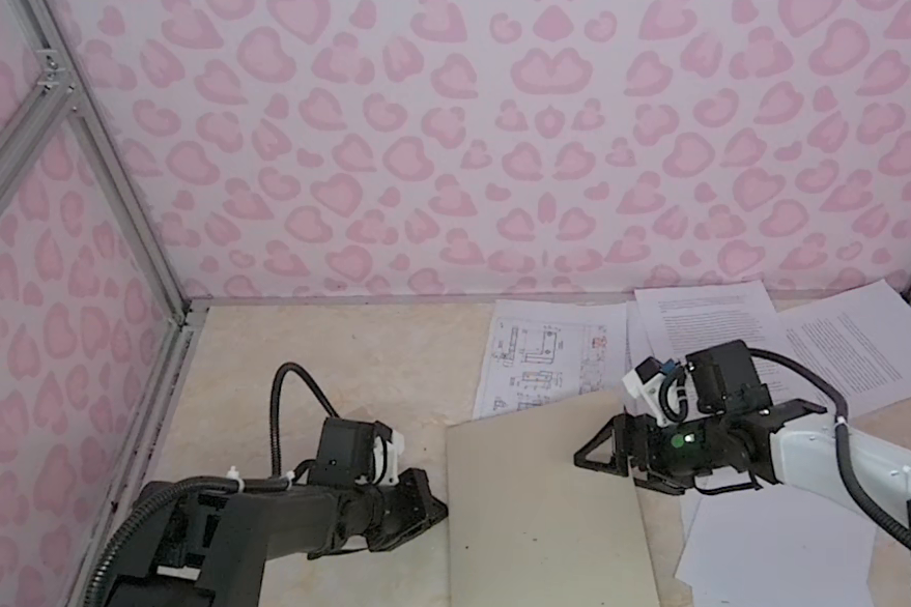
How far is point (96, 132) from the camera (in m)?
1.01
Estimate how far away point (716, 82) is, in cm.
99.1
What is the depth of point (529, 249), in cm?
119.6
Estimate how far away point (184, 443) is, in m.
1.08
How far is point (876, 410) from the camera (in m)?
1.09
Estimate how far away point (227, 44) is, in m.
0.95
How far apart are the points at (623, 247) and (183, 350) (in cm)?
70.0
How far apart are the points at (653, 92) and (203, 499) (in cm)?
75.2
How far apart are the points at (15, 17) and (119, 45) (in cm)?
10.8
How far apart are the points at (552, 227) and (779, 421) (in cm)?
56.1
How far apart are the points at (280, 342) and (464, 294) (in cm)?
30.0
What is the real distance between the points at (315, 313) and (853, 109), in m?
0.83
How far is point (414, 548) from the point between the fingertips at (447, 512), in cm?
7.0
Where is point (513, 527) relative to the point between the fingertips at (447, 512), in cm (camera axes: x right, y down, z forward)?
8.4, 1.6, -2.0
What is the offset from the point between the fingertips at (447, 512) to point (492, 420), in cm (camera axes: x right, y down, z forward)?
5.6, -11.0, 10.2
